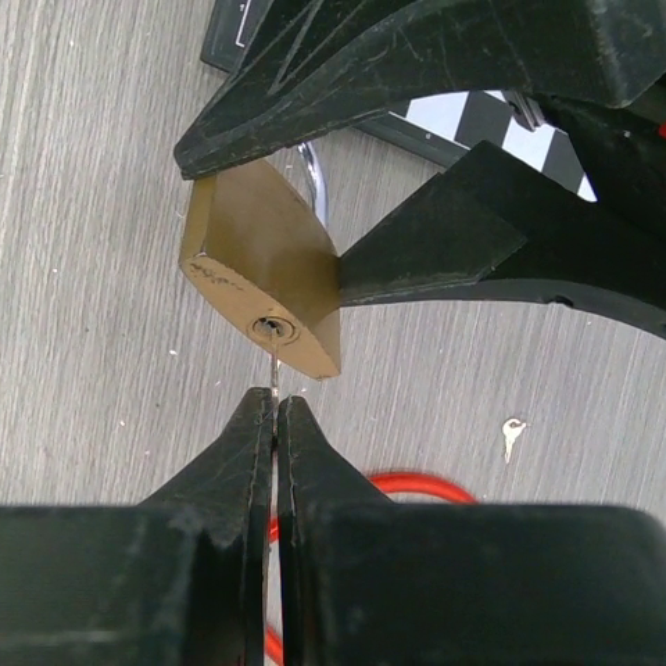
the brass padlock at (x=257, y=257) width (real):
7 cm
distance from the brass padlock at (x=257, y=257) to the key at (x=515, y=423):
35 cm
the key at (x=515, y=423) range from camera:
45 cm
